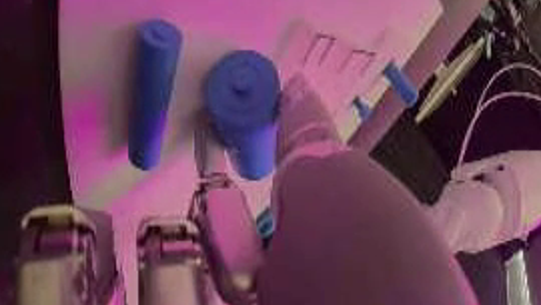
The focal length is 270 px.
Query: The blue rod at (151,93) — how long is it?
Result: about 4.8cm
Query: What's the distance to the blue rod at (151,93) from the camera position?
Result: about 8.0cm
